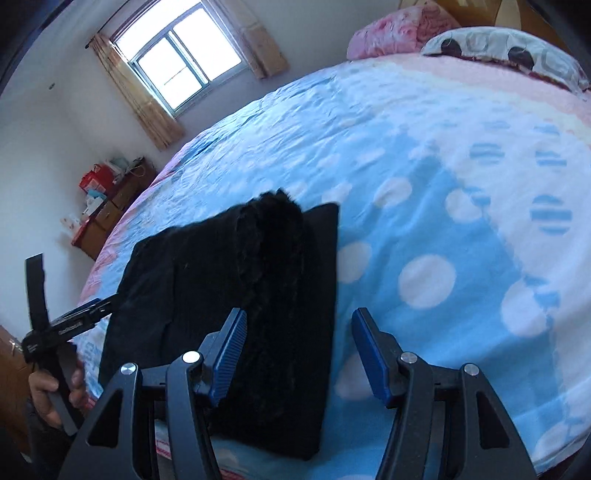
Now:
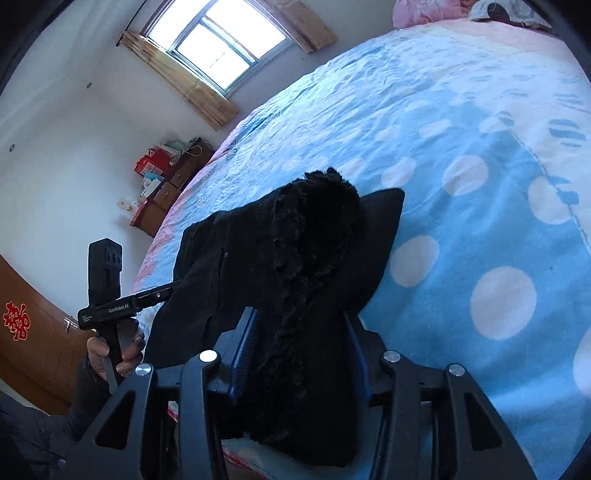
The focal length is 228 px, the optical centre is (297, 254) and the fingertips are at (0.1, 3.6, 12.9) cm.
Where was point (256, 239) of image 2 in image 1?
[214, 251]
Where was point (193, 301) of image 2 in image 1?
[146, 312]
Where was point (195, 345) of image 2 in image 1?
[153, 354]
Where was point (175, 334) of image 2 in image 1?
[132, 343]
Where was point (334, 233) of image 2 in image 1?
[284, 243]
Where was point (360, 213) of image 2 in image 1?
[304, 226]
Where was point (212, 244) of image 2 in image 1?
[166, 258]
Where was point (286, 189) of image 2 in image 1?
[246, 208]
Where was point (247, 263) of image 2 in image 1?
[205, 274]
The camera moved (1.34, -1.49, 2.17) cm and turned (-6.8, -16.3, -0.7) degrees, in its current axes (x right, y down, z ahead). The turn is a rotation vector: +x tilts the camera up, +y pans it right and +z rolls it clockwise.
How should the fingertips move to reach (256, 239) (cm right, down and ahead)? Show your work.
Match in image 1: (214, 251)
Lens distortion: too large to triangulate
Estimated depth ≈ 13.7 cm
Right of the camera = (x - centre x) * depth / focal length = (256 - 297) * 13.7 / 228 = -2.5 cm
Down from the camera = (y - centre y) * depth / focal length = (239 - 254) * 13.7 / 228 = -0.9 cm
From the fingertips = (right, down, depth) - fingertips = (-2.5, -0.9, 13.7) - (0.1, 3.6, 12.9) = (-2.6, -4.5, 0.8) cm
Between the fingers? no
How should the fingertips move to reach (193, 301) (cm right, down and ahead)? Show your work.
Match in image 1: (146, 312)
Lens distortion: too large to triangulate
Estimated depth ≈ 20.2 cm
Right of the camera ≈ -10.1 cm
Down from the camera ≈ 4.5 cm
From the fingertips = (right, down, depth) - fingertips = (-10.1, 4.5, 20.2) - (0.1, 3.6, 12.9) = (-10.2, 0.9, 7.3) cm
Between the fingers? no
